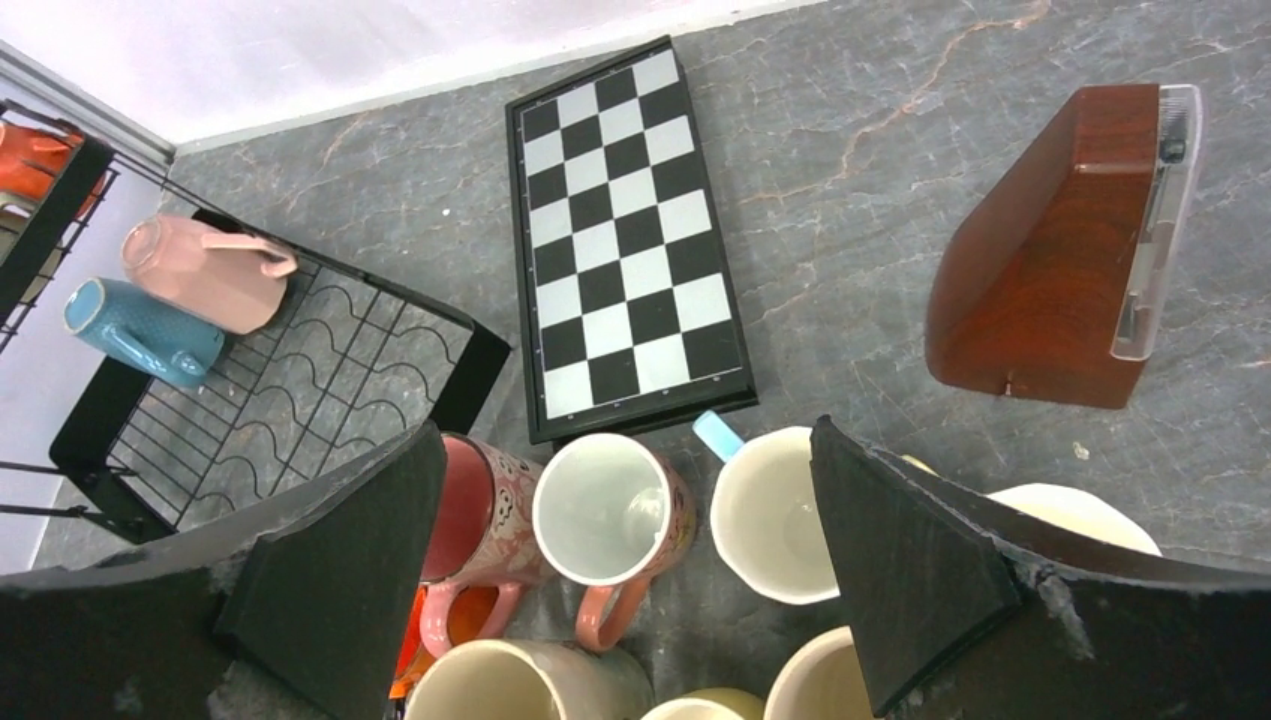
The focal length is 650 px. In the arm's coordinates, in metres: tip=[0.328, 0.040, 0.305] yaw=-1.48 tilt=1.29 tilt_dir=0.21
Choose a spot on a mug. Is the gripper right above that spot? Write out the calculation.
Mug: at (615, 516)
Spot straight below the gripper: (778, 535)
Gap right in the picture ~ -0.113 m
Gap up in the picture ~ 0.022 m
Picture right, in the arm's axes = (cos(yaw), sin(yaw)) = (cos(-1.48), sin(-1.48)) = (0.091, -0.996)
Picture up, in the arm's axes = (-sin(yaw), cos(yaw)) = (0.996, 0.091)
Move = gap right * picture right + gap up * picture up = -0.113 * (0.091, -0.996) + 0.022 * (0.996, 0.091) = (0.012, 0.115) m
Target = tip + move = (0.328, 0.040) + (0.012, 0.115) = (0.340, 0.155) m
Length of the move = sqrt(0.012**2 + 0.115**2) = 0.116 m
Lined up (within 0.02 m)? 0.116 >= 0.02, so no
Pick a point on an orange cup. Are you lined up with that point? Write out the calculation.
Orange cup: at (474, 603)
Spot straight below the gripper: (778, 535)
Gap right in the picture ~ -0.193 m
Gap up in the picture ~ -0.033 m
Picture right, in the arm's axes = (cos(yaw), sin(yaw)) = (cos(-1.48), sin(-1.48)) = (0.091, -0.996)
Picture up, in the arm's axes = (-sin(yaw), cos(yaw)) = (0.996, 0.091)
Move = gap right * picture right + gap up * picture up = -0.193 * (0.091, -0.996) + (-0.033) * (0.996, 0.091) = (-0.050, 0.189) m
Target = tip + move = (0.328, 0.040) + (-0.050, 0.189) = (0.278, 0.229) m
Length of the move = sqrt((-0.050)**2 + 0.189**2) = 0.196 m
Lined up (within 0.02 m)? 0.196 >= 0.02, so no
